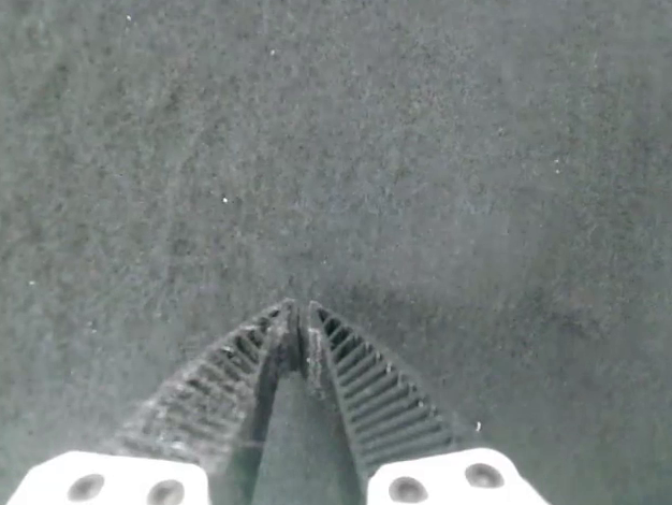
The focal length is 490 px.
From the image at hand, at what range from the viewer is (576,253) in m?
0.15

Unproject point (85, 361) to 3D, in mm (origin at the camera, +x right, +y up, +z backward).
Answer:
(-67, -29, -131)

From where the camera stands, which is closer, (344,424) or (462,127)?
(344,424)

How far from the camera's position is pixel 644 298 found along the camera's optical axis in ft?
0.49

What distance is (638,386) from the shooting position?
14.7 centimetres

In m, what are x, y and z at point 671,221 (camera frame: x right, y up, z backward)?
(0.101, 0.009, -0.148)

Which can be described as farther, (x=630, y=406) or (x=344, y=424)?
(x=630, y=406)

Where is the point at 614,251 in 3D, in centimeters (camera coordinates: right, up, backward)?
(8.4, 0.0, -14.8)

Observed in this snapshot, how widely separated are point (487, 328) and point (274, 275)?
0.06 m

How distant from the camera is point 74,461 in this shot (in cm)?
7.5

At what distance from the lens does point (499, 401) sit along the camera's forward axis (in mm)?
144

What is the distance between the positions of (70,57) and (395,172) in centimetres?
9.7

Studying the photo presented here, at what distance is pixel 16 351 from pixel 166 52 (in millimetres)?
92

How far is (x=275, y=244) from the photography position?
0.14 m

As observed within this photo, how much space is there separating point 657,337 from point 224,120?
143 mm

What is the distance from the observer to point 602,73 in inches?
5.94

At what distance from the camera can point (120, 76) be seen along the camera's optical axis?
0.14 m

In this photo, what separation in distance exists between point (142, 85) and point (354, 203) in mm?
68

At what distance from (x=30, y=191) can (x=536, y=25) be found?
15.5 centimetres

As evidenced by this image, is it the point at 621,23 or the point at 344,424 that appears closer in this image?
the point at 344,424

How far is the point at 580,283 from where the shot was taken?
0.483 ft
